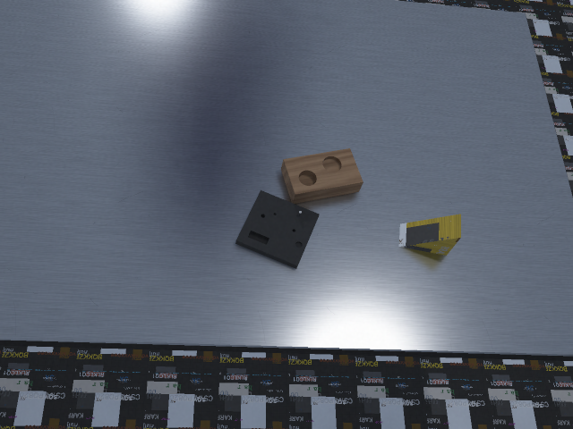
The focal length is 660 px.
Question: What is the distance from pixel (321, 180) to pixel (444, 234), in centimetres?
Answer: 21.6

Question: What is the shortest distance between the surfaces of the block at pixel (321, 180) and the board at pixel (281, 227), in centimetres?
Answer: 0.5

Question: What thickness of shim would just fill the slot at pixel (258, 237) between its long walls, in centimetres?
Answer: 1.3

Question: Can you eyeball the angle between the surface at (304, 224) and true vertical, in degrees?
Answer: 90

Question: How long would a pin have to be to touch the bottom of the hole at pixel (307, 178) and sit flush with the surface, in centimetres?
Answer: 1.4

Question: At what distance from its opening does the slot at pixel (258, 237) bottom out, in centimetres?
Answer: 0.9

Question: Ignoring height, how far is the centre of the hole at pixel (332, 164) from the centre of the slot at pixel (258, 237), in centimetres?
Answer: 18.1

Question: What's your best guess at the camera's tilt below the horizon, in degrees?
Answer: 60

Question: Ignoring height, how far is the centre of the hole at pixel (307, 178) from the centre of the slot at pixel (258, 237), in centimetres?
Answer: 13.1

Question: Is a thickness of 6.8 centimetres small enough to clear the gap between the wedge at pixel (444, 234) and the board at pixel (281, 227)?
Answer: yes

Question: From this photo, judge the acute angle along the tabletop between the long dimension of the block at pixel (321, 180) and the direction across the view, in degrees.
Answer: 16

